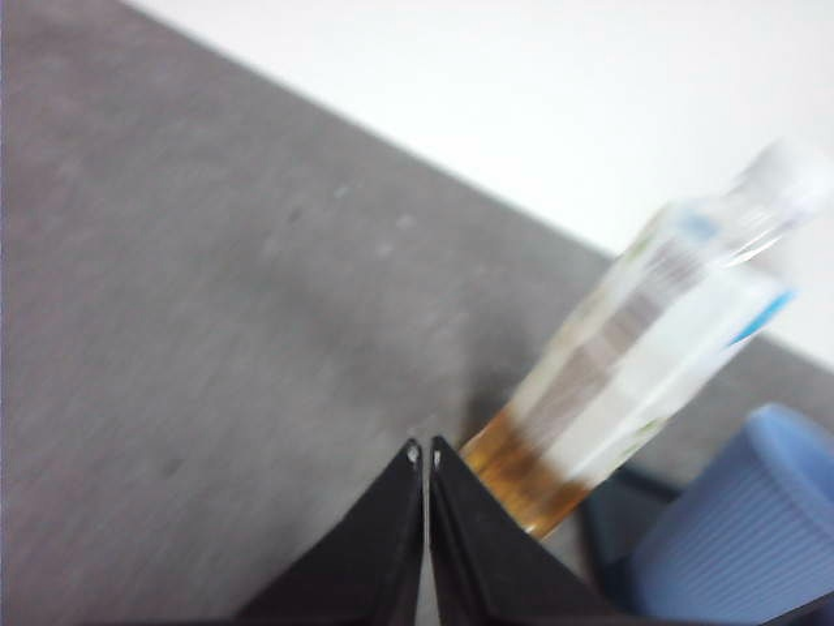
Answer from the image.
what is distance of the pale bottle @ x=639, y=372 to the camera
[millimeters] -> About 253 mm
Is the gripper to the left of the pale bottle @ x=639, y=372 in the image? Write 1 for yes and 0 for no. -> 1
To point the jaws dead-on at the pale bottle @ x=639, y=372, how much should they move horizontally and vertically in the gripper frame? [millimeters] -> Right: 90 mm, then down: 41 mm
